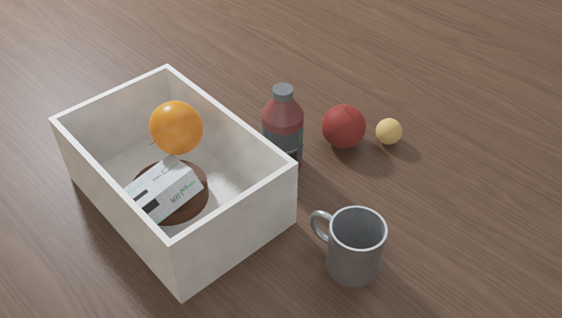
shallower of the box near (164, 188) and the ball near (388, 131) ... the box
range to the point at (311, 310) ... 69.7 cm
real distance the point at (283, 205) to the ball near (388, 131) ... 24.4 cm
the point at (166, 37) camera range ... 115.1 cm
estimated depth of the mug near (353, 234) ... 75.6 cm
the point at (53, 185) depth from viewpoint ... 85.0 cm
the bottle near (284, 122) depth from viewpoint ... 79.1 cm
